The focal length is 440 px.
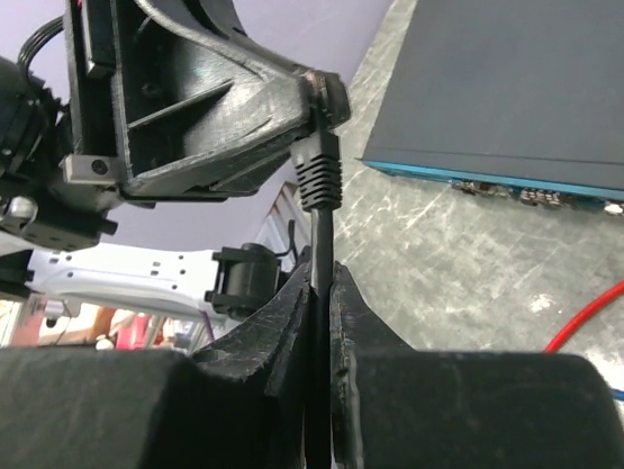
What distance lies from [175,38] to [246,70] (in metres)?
0.05

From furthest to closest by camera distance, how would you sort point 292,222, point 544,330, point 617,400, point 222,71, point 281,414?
point 292,222 > point 544,330 > point 617,400 > point 222,71 > point 281,414

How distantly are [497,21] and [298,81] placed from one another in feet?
1.11

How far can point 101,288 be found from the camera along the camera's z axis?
49.1 centimetres

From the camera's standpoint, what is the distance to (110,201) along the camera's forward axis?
0.850 ft

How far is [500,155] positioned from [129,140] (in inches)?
10.85

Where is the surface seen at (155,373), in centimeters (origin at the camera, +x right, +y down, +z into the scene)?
(-1.2, 1.0, 3.4)

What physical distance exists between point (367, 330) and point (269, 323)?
0.02 m

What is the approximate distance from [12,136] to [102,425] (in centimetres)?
23.3

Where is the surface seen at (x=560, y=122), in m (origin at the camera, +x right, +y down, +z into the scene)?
(0.174, -0.079, 0.296)

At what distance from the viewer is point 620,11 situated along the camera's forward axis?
0.911ft

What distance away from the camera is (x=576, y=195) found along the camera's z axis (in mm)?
277

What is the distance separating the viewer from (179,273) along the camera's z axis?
500 mm

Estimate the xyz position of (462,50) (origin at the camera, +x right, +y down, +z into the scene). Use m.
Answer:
(0.145, -0.178, 0.411)

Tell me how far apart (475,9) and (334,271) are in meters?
0.39

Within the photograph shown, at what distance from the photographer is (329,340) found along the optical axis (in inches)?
3.38

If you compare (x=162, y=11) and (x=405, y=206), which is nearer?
(x=162, y=11)

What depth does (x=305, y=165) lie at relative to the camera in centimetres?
13.5

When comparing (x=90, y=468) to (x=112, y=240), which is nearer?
(x=90, y=468)

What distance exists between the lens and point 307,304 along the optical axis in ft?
0.37

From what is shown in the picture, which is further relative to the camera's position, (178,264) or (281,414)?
(178,264)

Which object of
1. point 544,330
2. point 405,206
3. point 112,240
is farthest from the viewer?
point 112,240

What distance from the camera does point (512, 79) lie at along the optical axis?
347mm
